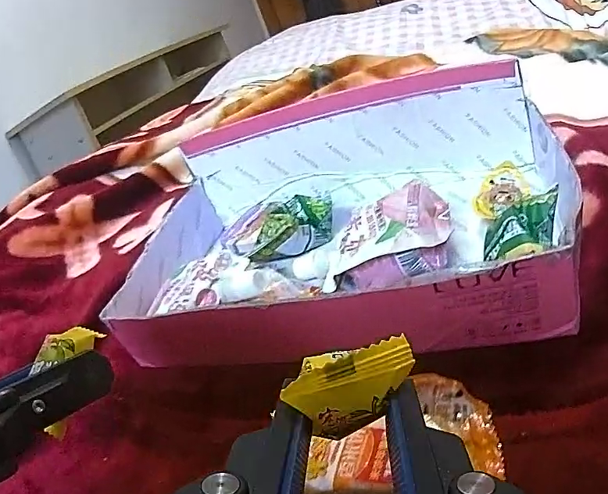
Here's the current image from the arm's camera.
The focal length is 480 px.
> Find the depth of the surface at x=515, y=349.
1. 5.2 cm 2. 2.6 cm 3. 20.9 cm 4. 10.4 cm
3
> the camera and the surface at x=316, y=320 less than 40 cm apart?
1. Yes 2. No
1
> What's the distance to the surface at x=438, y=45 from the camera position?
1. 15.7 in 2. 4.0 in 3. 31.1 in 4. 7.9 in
3
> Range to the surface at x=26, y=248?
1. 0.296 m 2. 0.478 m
2
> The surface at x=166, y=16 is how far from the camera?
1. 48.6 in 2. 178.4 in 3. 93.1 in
3
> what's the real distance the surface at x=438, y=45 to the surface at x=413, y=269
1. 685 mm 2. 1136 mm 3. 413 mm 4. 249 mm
1
